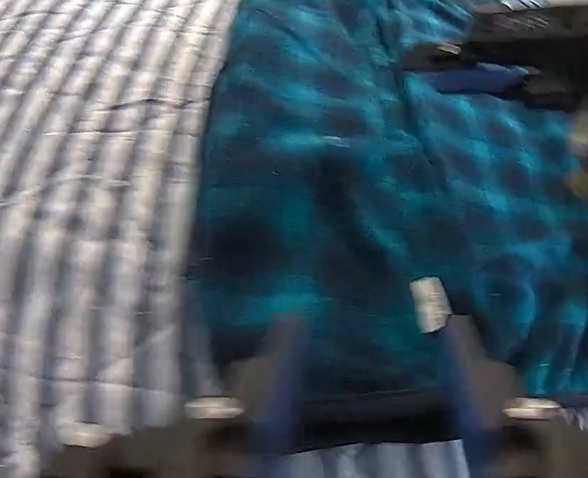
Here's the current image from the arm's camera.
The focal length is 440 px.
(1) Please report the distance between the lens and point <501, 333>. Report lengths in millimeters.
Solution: 235 millimeters
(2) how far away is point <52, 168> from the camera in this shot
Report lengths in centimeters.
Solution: 21.9 centimeters
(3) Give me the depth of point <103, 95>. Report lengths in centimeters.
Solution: 25.4 centimeters
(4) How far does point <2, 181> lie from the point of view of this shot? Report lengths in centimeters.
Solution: 20.3 centimeters
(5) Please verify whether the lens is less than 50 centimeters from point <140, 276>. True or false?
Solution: True
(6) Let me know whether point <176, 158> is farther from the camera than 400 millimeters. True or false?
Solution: False
